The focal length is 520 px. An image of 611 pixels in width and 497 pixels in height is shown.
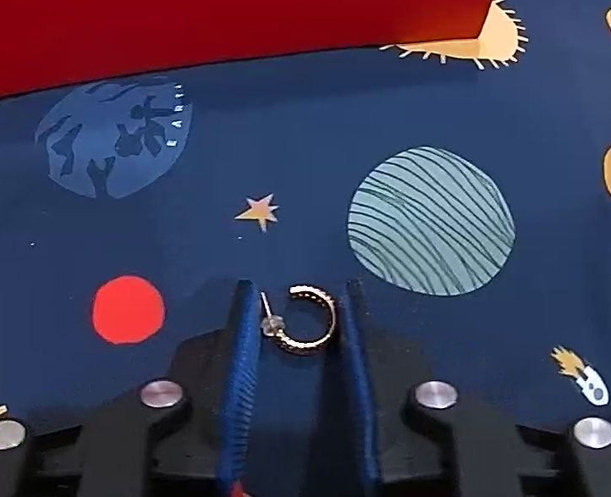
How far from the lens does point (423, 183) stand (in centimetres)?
15.1

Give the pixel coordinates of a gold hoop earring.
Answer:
[308,319]

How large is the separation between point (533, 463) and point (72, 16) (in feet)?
0.53

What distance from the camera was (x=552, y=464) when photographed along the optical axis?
0.07 metres

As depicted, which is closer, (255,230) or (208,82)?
(255,230)

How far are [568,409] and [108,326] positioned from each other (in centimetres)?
11.9

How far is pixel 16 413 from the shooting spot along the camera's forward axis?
113 millimetres

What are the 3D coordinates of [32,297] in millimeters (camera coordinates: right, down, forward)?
(-73, 16, 128)

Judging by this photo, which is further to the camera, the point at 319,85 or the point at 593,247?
the point at 319,85

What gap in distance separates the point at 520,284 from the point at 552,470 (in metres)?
0.07

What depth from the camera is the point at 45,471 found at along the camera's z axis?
0.227ft

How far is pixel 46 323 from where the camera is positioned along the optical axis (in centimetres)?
12.5

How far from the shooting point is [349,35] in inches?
6.63

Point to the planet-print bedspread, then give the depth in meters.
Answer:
[467,118], 0.163 meters

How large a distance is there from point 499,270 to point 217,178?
0.08 meters

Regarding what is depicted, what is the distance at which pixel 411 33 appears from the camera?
17.3cm

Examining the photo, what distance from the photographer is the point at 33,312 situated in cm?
12.6

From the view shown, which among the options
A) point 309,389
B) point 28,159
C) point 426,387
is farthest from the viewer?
point 28,159

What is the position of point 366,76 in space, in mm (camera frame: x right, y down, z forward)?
(21, -58, 169)
